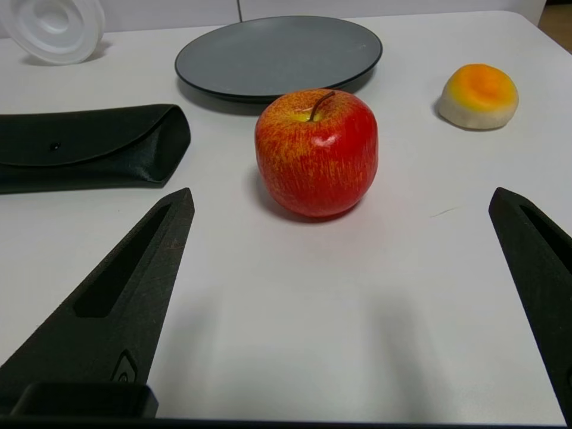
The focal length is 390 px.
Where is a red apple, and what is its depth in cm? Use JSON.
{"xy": [315, 152], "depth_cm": 21.9}
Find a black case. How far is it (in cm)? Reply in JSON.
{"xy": [71, 146], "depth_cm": 29.7}
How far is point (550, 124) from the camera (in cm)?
34.4
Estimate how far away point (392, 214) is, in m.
0.265
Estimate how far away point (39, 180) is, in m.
0.295
